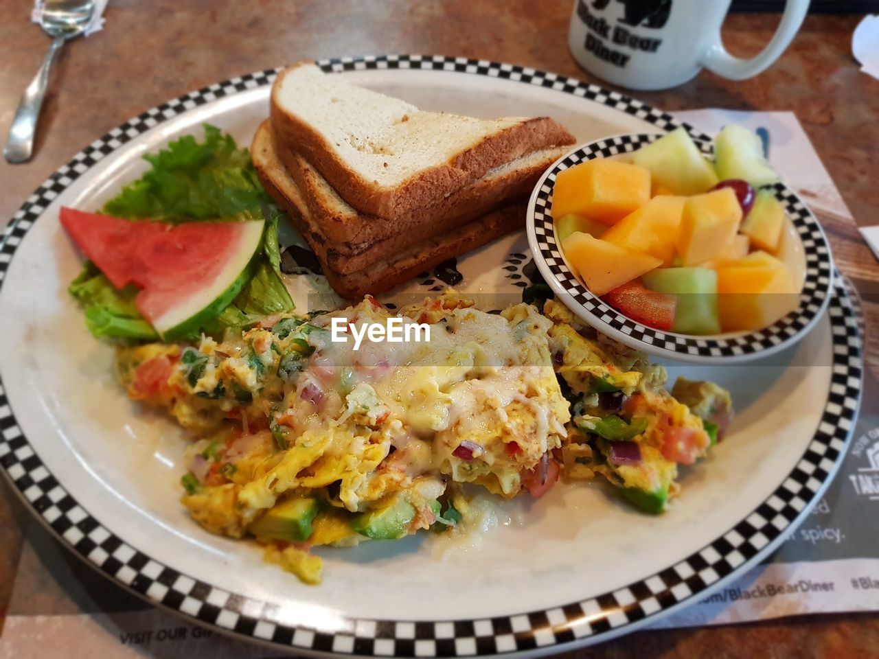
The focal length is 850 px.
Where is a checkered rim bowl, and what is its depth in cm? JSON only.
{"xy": [653, 336], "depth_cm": 29.5}
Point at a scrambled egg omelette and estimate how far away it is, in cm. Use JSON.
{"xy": [411, 419], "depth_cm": 27.4}
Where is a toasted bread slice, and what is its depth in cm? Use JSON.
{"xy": [380, 229], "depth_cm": 33.5}
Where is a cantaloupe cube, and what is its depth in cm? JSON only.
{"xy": [600, 190], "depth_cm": 31.5}
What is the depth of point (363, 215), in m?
0.332
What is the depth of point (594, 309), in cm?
30.0
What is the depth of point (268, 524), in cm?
26.9
